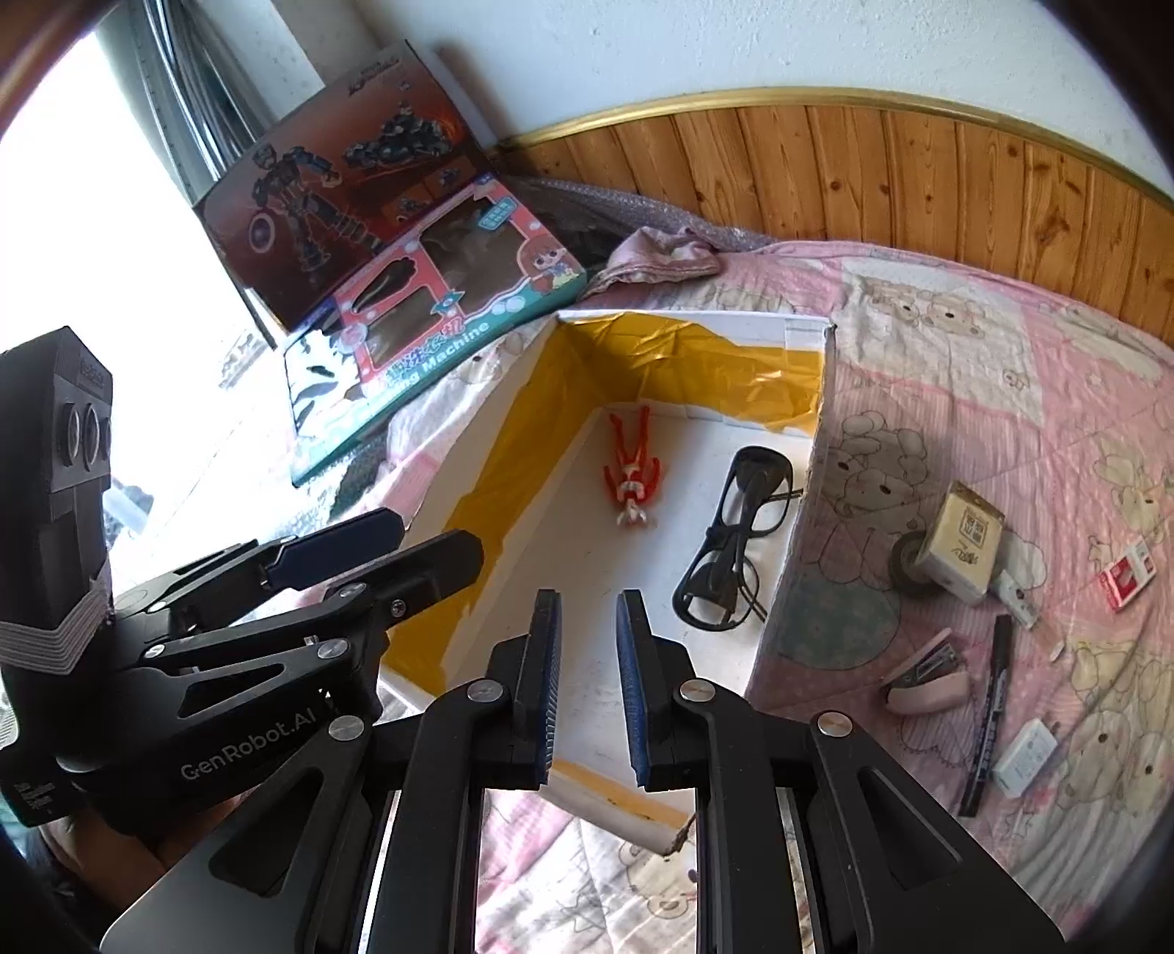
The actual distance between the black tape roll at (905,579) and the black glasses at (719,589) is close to 13 centimetres.
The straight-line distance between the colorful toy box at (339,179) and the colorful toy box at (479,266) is 31 centimetres.
